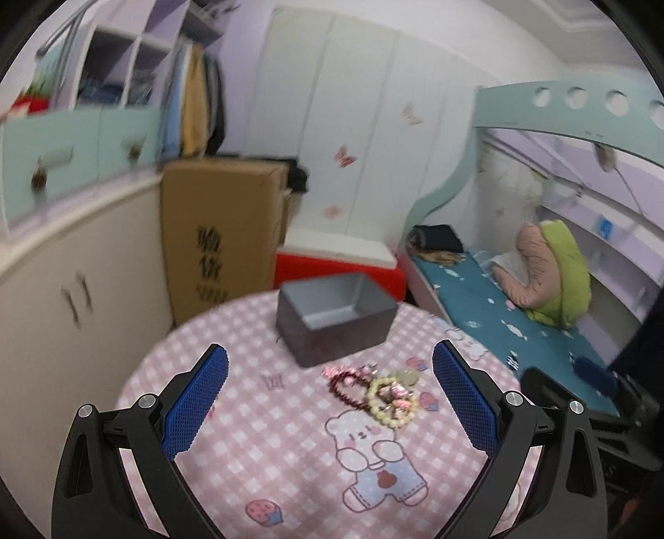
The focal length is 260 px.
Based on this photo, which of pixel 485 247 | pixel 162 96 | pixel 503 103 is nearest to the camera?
pixel 162 96

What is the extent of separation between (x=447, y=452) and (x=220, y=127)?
60.12 inches

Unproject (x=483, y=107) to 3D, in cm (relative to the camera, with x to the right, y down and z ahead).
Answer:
(99.0, -107.6, 113.9)

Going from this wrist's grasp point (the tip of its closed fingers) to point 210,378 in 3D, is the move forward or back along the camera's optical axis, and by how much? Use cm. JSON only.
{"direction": "back", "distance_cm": 4.1}

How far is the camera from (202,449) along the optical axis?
181 millimetres

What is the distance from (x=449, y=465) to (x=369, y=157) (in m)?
1.547

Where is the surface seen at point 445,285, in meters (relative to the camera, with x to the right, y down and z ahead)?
(0.608, 0.050, 1.232)

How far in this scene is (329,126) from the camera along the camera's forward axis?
132.8cm

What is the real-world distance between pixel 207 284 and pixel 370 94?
1364 millimetres

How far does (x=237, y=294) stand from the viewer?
1011 mm

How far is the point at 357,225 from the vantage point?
164.9cm

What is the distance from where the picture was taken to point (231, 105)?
115.0 centimetres

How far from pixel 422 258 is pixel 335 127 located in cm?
93.6

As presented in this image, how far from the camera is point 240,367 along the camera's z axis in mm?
283

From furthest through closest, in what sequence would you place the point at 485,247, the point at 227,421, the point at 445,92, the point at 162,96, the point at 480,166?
the point at 485,247
the point at 480,166
the point at 445,92
the point at 162,96
the point at 227,421

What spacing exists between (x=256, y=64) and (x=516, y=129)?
146.5 cm

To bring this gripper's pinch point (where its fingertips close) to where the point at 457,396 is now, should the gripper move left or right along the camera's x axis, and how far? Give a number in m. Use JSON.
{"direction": "right", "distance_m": 0.051}

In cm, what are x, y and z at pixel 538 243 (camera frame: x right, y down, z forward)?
(127.0, -19.7, 115.0)

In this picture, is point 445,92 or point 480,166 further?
point 480,166

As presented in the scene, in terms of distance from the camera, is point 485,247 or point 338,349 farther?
point 485,247

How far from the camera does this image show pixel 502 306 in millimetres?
1167

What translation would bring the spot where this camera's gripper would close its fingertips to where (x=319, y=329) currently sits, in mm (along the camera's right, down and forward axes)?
(-9, 24, 145)

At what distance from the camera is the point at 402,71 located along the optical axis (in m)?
1.143

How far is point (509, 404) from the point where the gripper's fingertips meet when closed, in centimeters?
9.2

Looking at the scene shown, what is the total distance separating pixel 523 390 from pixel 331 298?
0.314 m

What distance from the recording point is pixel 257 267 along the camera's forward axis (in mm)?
951

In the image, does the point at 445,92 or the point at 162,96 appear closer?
the point at 162,96
